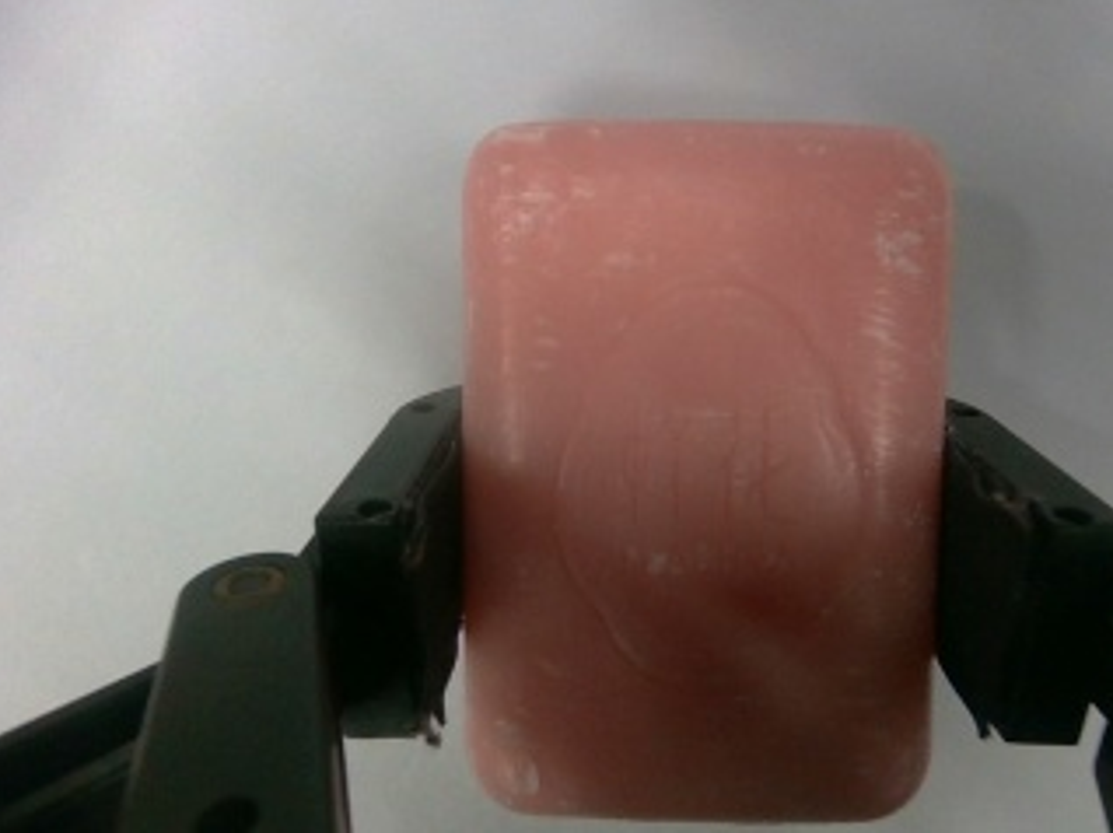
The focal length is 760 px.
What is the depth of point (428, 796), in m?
0.14
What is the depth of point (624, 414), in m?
0.07
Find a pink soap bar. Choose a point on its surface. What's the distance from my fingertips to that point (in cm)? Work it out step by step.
Where the fingertips would meet: at (668, 456), depth ≈ 11.2 cm
Pink soap bar: at (708, 260), depth ≈ 7.0 cm
Ahead = object depth − fingertip depth = 7.0 − 11.2 = -4.2 cm
Right of the fingertips ≈ 0.0 cm
Down from the fingertips ≈ -2.1 cm
Straight-line distance = √(ahead² + right² + down²) = √((-4.2)² + 0.0² + (-2.1)²) = 4.7 cm
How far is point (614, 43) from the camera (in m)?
0.11
